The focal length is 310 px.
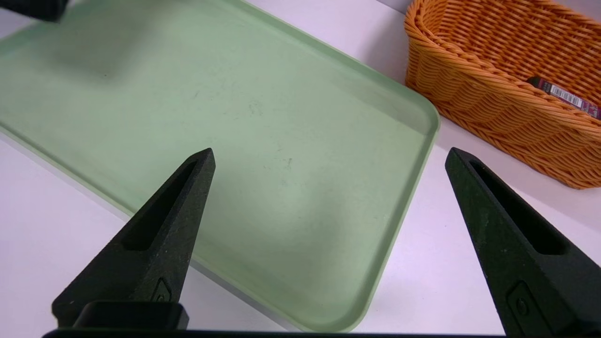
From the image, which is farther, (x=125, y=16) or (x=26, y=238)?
(x=125, y=16)

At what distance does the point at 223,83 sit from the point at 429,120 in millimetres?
219

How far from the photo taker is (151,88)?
0.285 metres

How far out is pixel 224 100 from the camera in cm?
29.4

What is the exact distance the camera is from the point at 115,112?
0.865 feet

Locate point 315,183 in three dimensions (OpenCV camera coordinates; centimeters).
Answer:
(1.1, 1.1, 26.5)

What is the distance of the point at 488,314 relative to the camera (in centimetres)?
23.6

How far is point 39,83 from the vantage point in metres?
0.265

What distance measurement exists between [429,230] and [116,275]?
25.3 centimetres

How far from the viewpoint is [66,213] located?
8.54 inches

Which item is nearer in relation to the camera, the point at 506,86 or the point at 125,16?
the point at 506,86

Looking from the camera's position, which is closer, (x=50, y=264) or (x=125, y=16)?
(x=50, y=264)

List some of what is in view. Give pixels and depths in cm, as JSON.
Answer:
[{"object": "basket", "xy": [469, 88], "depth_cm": 28.6}]

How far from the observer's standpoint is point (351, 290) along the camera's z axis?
0.224 m

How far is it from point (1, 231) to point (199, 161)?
197 millimetres

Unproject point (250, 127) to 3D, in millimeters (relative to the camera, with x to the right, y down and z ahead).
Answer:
(-49, -41, 283)

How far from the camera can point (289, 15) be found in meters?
0.385

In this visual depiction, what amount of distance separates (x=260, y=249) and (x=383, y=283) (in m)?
0.098
